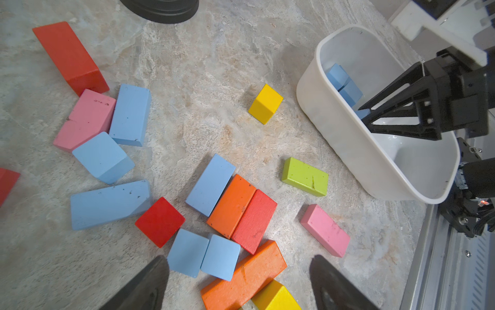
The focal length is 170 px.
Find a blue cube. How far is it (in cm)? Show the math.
Position in the image: (129, 121)
Edges: (124, 144), (137, 86)
Span in pixels = sqrt((137 - 124)^2 + (144 - 86)^2) = 59 px
True span ≈ 6.0 cm
Distance = focal length * true span / span in pixels = 170 * 6.0 / 59 = 17.3 cm
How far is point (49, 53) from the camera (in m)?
0.156
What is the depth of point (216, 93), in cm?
22.9
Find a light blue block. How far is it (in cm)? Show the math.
Position in the image: (98, 207)
Edges: (106, 187), (113, 220)
Span in pixels = sqrt((113 - 106)^2 + (220 - 187)^2) = 34 px
True span ≈ 2.8 cm
Distance = focal length * true span / span in pixels = 170 * 2.8 / 34 = 14.0 cm
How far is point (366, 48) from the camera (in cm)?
29.8
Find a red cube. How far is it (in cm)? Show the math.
Position in the image: (162, 220)
Edges: (148, 209), (173, 234)
Span in pixels = sqrt((173 - 148)^2 + (234 - 209)^2) = 35 px
True span ≈ 2.9 cm
Distance = focal length * true span / span in pixels = 170 * 2.9 / 35 = 14.1 cm
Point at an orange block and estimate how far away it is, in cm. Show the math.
Position in the image: (224, 218)
Edges: (220, 198), (243, 213)
Span in pixels = sqrt((243 - 220)^2 + (213 - 198)^2) = 27 px
True span ≈ 2.8 cm
Distance = focal length * true span / span in pixels = 170 * 2.8 / 27 = 17.6 cm
